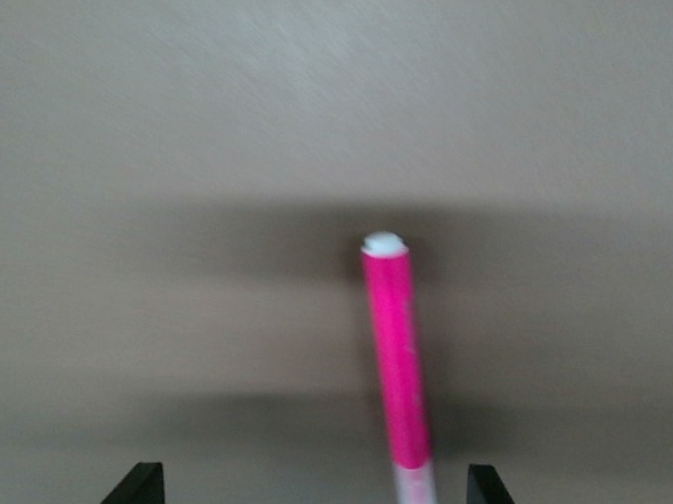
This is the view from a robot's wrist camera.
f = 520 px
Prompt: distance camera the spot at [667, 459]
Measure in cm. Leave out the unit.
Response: 21.4

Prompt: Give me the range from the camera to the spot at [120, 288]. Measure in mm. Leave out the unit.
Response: 204

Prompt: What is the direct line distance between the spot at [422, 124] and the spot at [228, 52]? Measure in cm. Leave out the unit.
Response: 7.3

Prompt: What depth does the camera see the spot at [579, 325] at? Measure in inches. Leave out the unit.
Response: 8.0

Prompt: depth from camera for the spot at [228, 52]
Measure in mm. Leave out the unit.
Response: 184

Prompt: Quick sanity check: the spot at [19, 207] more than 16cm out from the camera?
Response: yes

